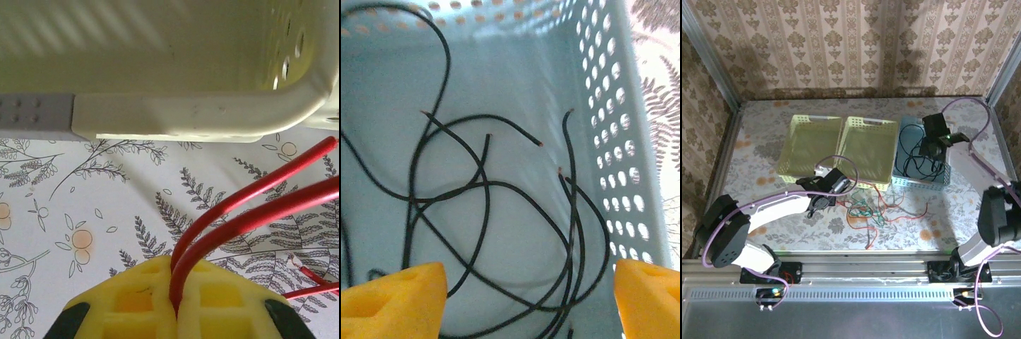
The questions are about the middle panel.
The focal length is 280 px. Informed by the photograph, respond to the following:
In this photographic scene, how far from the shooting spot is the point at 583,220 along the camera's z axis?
203mm

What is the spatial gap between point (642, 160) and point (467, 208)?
0.418 feet

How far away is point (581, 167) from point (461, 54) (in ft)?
0.43

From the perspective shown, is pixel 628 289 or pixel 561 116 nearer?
pixel 628 289

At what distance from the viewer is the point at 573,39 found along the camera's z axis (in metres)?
0.21

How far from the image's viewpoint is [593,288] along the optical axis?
0.18 m

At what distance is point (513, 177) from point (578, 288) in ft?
0.30

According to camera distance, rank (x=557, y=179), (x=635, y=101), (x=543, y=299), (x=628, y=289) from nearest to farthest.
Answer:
1. (x=628, y=289)
2. (x=635, y=101)
3. (x=543, y=299)
4. (x=557, y=179)

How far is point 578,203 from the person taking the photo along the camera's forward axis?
0.20m

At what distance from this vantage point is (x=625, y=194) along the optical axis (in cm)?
15.6

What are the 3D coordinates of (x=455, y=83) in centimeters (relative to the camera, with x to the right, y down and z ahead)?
(-4.3, -6.8, 22.2)

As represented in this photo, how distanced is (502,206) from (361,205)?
104 mm

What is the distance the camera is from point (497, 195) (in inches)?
8.25

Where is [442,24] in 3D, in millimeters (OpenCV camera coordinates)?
(-51, -109, 209)

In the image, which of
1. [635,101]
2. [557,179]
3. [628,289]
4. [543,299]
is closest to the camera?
[628,289]

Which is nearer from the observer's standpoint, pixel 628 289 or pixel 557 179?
pixel 628 289

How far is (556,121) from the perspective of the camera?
0.21m

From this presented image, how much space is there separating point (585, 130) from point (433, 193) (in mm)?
125

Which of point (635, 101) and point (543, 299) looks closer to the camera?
point (635, 101)

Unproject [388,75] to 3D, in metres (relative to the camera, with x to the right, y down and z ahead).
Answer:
(-0.096, -0.074, 0.223)

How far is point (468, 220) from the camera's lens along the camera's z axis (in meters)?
0.21

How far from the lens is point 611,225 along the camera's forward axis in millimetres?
185

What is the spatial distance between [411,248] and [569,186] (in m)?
0.13
